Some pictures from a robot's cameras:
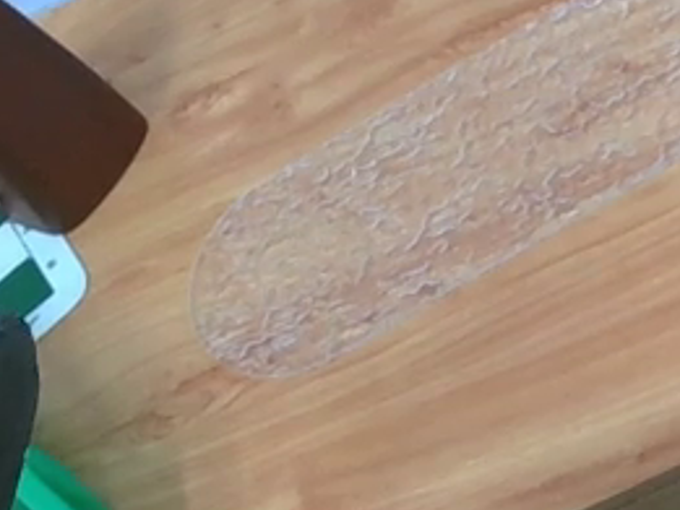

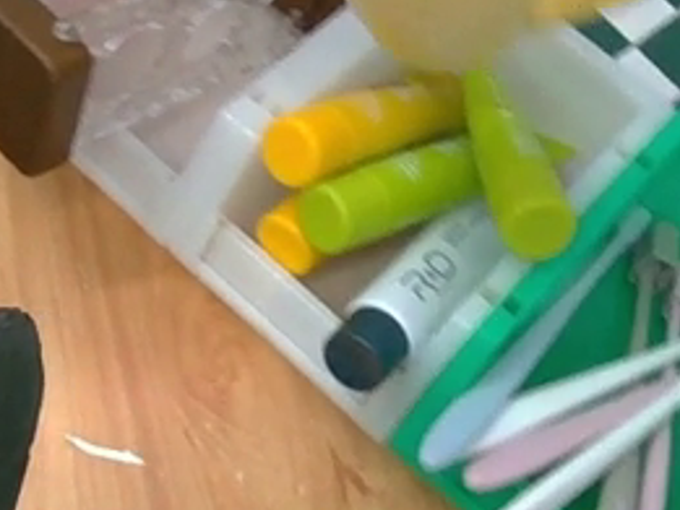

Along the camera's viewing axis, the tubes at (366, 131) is 44.8 cm out.
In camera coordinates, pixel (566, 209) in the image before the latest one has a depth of 49.9 cm.
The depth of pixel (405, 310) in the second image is 42.1 cm.
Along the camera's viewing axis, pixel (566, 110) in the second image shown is 49.4 cm out.
